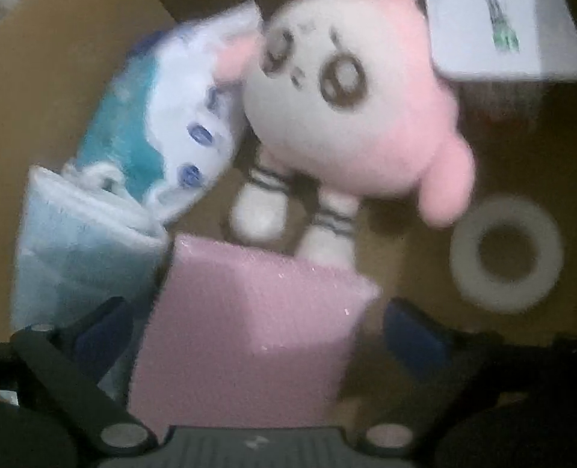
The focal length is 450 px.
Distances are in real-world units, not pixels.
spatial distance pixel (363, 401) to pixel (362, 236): 7 cm
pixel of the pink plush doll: (347, 103)
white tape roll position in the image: (506, 253)
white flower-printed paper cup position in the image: No white flower-printed paper cup visible
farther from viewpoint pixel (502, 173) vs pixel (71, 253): Pixel (502, 173)
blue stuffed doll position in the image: No blue stuffed doll visible
